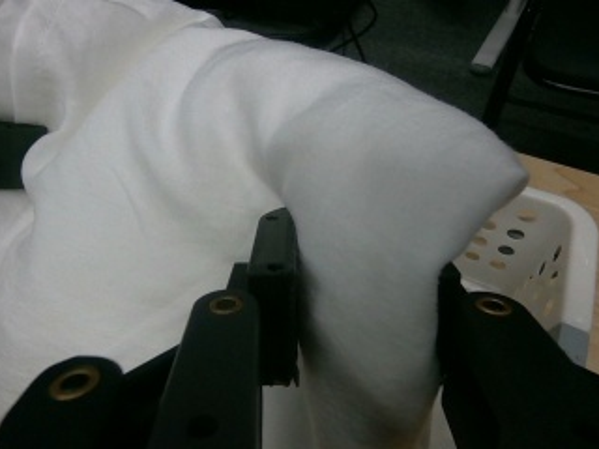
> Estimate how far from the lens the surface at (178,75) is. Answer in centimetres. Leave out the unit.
12.7
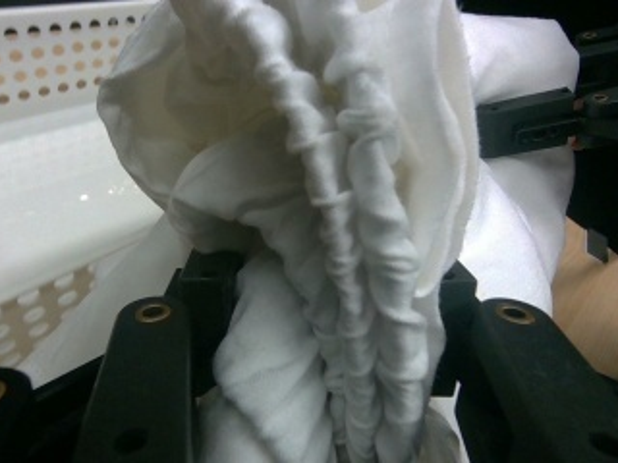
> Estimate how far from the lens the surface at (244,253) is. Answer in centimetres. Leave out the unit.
9.1
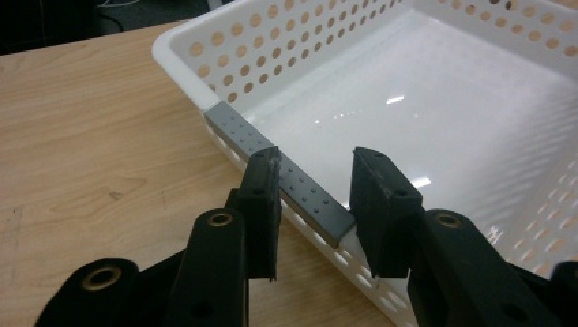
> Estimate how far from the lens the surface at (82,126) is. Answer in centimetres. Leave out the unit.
23.5
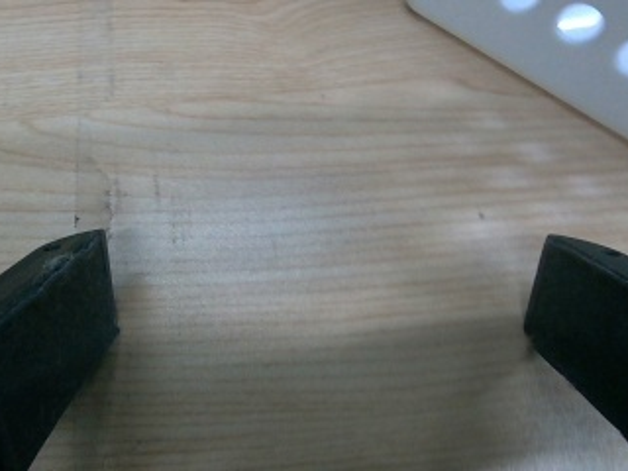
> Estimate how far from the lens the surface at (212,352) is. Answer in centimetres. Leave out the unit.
9.1
